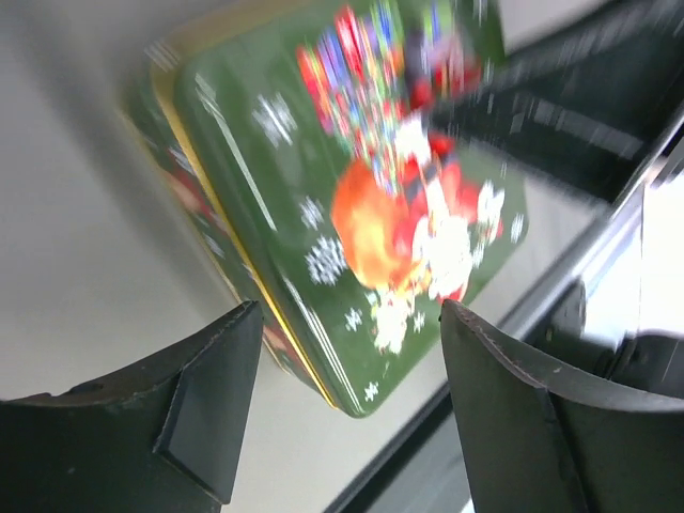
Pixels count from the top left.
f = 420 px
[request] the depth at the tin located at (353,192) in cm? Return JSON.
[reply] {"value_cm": 16.6}
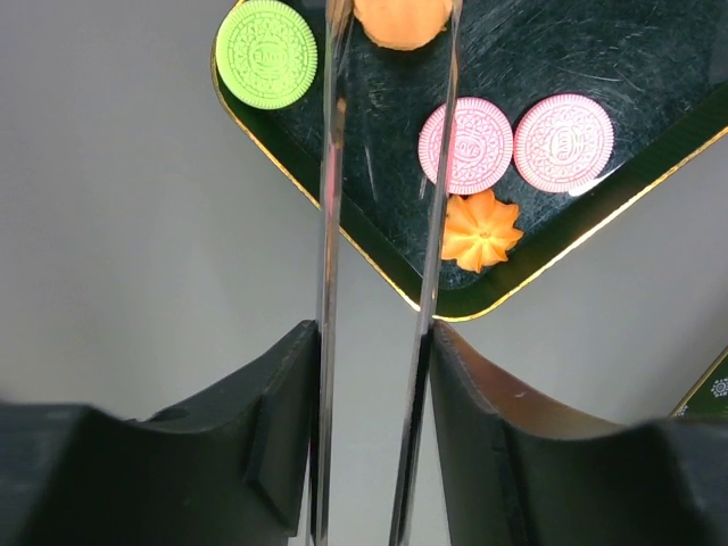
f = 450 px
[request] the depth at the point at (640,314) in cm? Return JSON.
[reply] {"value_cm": 24.0}
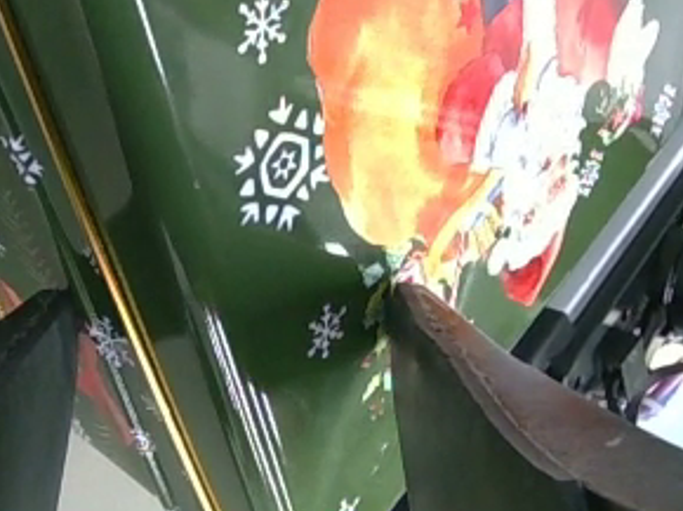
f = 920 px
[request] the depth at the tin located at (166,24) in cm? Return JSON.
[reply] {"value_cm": 9.8}
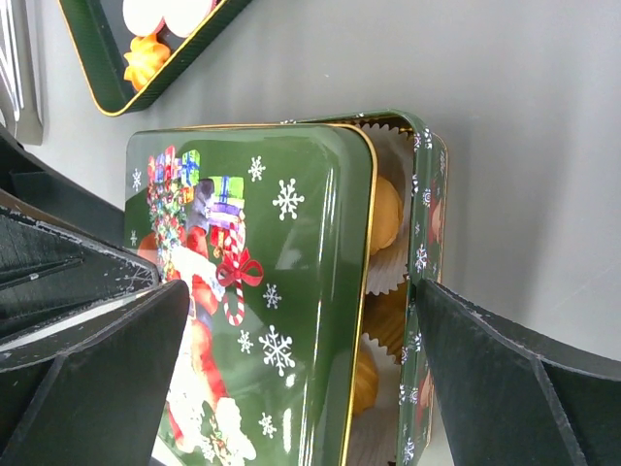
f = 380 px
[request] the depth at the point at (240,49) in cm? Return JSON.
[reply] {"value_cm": 24.5}
